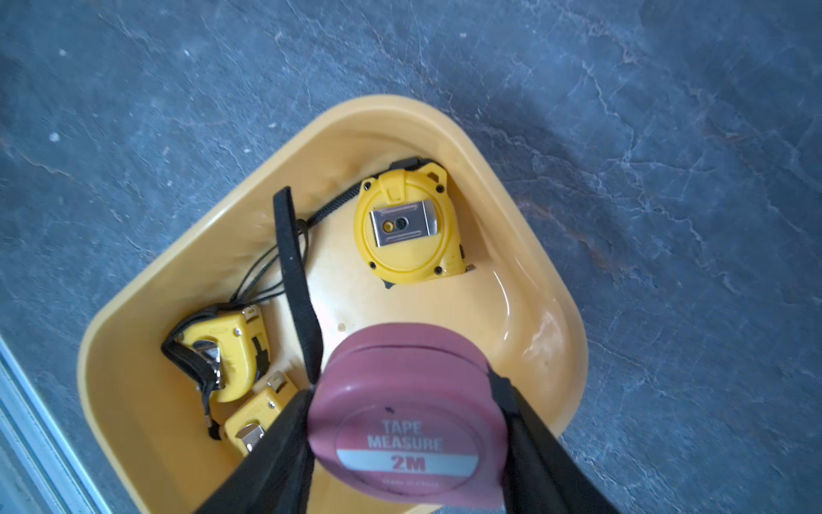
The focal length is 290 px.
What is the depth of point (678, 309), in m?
0.17
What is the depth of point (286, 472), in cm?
6.3
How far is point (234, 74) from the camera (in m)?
0.20
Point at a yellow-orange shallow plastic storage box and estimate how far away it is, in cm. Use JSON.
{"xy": [506, 304], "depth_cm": 18.0}
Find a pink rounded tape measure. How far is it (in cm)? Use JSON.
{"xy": [409, 432], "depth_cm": 7.3}
